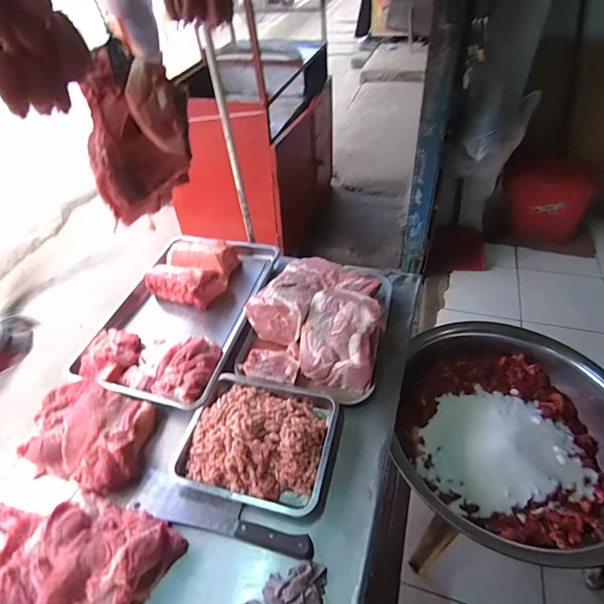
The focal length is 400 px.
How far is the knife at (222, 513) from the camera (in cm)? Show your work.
Edge pixels: (138, 484), (310, 557)
Physical size parallel to the image plane ≈ 35.0 cm
Size in the image = √((310 - 138)² + (557 - 484)²) = 187 px
Distance from the camera = focal length × physical size / size in the image = 400 × 35.0 / 187 = 74.9 cm
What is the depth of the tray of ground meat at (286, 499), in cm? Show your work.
Edge pixels: (185, 430), (332, 471)
Physical size parallel to the image plane ≈ 31.6 cm
Size in the image = √((332 - 185)² + (471 - 430)²) = 153 px
Distance from the camera = focal length × physical size / size in the image = 400 × 31.6 / 153 = 82.6 cm
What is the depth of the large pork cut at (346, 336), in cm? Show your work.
Edge pixels: (341, 289), (341, 395)
Physical size parallel to the image plane ≈ 24.7 cm
Size in the image = 395 - 289 = 106 px
Distance from the camera = focal length × physical size / size in the image = 400 × 24.7 / 106 = 93.2 cm
